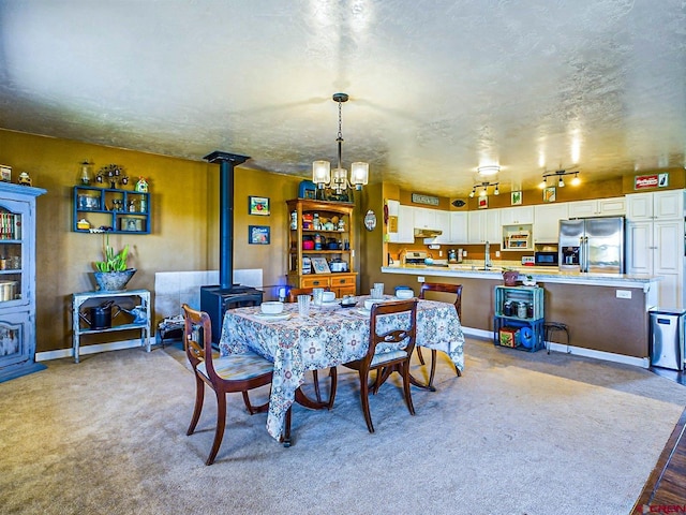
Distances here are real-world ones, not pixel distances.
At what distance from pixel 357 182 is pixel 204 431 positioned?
7.69ft

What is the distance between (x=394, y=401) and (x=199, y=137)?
11.3 ft

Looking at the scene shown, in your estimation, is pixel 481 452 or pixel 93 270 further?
pixel 93 270

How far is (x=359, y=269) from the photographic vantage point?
734cm

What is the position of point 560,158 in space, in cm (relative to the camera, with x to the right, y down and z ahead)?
(293, -134, 511)

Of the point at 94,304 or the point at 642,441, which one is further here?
the point at 94,304

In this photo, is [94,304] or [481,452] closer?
[481,452]

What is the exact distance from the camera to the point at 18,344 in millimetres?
3803

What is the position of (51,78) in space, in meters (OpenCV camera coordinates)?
(-2.18, -1.34, 2.83)

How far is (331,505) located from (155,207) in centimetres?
442

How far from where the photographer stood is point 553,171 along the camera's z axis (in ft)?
19.3

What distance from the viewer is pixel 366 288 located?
23.8 feet

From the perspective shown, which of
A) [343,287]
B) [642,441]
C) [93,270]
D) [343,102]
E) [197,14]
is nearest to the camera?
[197,14]

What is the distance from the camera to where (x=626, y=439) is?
2475mm

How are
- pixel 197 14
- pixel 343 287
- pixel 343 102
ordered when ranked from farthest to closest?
pixel 343 287 → pixel 343 102 → pixel 197 14

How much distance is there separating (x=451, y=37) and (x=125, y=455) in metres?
3.20

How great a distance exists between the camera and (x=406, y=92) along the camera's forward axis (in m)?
3.07

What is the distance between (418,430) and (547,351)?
292 centimetres

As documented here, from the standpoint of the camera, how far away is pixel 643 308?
414 cm

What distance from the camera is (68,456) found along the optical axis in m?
2.27

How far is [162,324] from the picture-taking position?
4914 millimetres

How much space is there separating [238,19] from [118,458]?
2637 millimetres

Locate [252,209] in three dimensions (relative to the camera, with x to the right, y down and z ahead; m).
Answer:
(-1.41, -0.74, 5.90)
